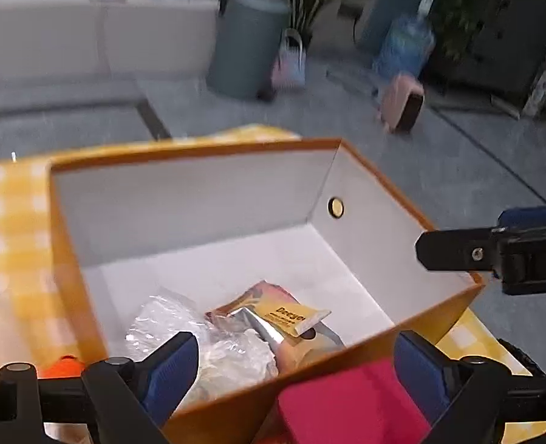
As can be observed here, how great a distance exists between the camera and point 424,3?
7.080ft

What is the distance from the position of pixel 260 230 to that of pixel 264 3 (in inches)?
48.70

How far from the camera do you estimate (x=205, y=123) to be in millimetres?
1468

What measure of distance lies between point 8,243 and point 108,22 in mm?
1304

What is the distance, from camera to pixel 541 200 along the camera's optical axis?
1.804m

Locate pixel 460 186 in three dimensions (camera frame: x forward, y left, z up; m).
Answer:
(1.626, -0.714, 0.138)

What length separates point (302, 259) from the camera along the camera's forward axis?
47.1 cm

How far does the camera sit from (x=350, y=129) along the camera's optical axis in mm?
1737

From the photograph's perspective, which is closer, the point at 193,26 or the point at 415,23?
the point at 193,26

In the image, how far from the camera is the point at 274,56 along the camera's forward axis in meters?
1.618

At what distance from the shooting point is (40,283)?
353 millimetres

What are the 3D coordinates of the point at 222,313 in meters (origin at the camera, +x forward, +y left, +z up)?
(0.354, 0.040, -0.073)

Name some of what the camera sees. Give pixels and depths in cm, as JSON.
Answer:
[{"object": "pink box", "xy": [349, 413], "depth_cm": 21.6}, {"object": "orange box", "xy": [439, 313], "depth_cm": 31.3}, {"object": "silver-and-yellow snack packet", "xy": [280, 315], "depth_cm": 35.3}]

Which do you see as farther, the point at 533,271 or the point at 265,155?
the point at 265,155

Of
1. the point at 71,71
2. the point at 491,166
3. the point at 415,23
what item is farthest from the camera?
the point at 415,23

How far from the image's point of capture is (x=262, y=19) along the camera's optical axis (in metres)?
1.470

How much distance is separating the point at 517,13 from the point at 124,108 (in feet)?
7.715

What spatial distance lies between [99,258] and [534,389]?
371 millimetres
